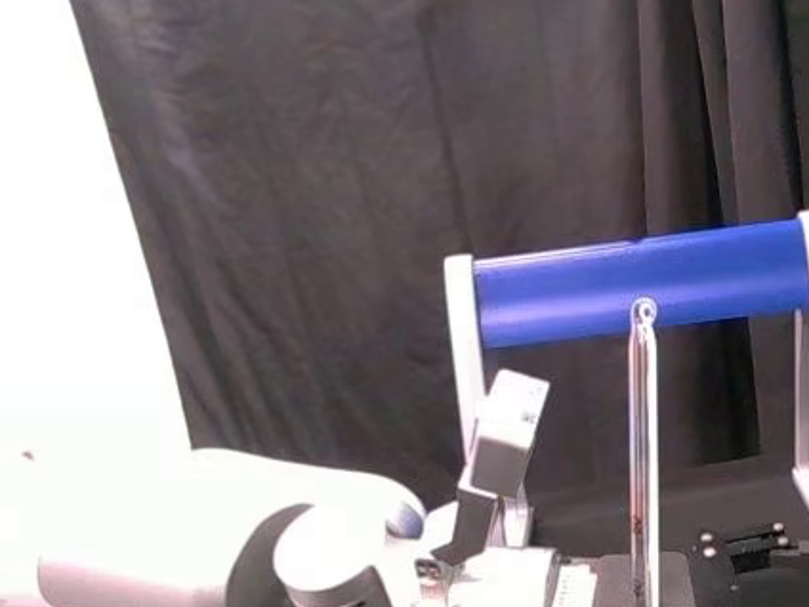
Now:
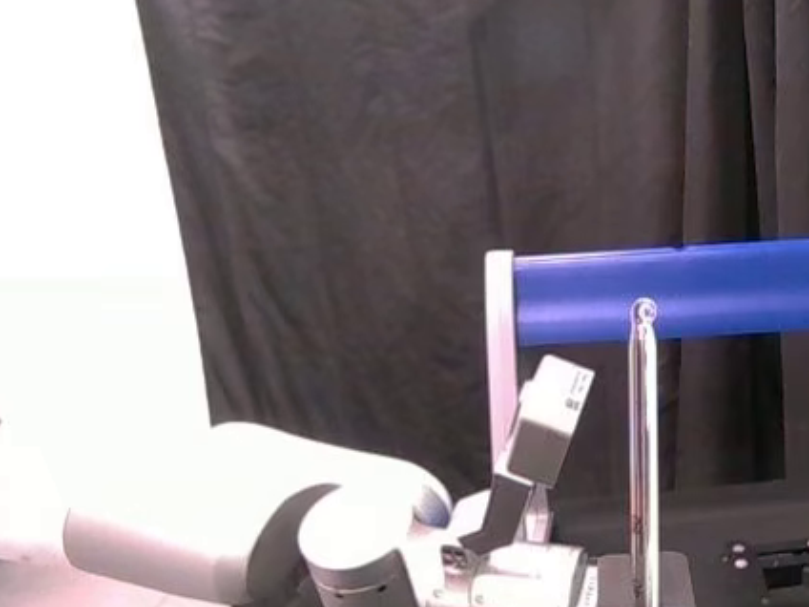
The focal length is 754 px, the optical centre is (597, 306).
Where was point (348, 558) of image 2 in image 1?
[324, 578]
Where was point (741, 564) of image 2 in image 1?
[709, 552]
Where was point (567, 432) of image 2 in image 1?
[525, 446]
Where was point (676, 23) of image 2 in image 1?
[625, 7]
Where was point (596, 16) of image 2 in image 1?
[545, 3]
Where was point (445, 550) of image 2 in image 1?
[419, 563]
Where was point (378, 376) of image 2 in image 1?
[354, 378]
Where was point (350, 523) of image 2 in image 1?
[325, 543]
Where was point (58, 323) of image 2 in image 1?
[23, 347]
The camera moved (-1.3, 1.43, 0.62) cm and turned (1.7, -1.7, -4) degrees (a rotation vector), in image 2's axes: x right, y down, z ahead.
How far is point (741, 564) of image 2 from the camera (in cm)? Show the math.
Same point in image 1: (709, 552)
Lens distortion: small
With the camera's turn undone = (709, 552) rotated by (-1.7, 1.7, 4) degrees = (715, 586)
Disparity in x = 715 - 741 = -26 px
Pixels from centre = 715 - 597 = 118 px
Depth = (focal length * move right - pixels from centre * move ahead) / disparity = (754 * (-1.3) - 118 * 0.62) / (-26) = (-980.2 - 73.16) / (-26) = -1053.36 / (-26) = 40.5 cm
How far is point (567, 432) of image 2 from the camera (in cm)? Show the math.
Same point in image 1: (525, 446)
Lens distortion: small
With the camera's turn undone = (525, 446) rotated by (-1.7, 1.7, 4) degrees = (537, 464)
Disparity in y = 464 - 432 = 32 px
Pixels from centre = 464 - 306 = 158 px
Depth = (focal length * move down - pixels from centre * move ahead) / disparity = (754 * 1.43 - 158 * 0.62) / 32 = (1078.22 - 97.96) / 32 = 980.26 / 32 = 30.6 cm
